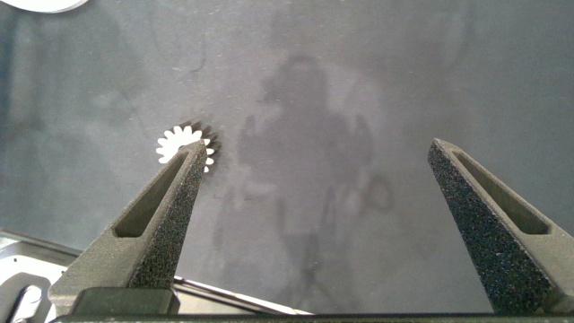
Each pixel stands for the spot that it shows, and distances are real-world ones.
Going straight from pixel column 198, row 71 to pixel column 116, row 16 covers 3 in.
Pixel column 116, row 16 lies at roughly 10 in from the camera.
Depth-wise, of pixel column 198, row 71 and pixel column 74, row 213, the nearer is pixel column 198, row 71.
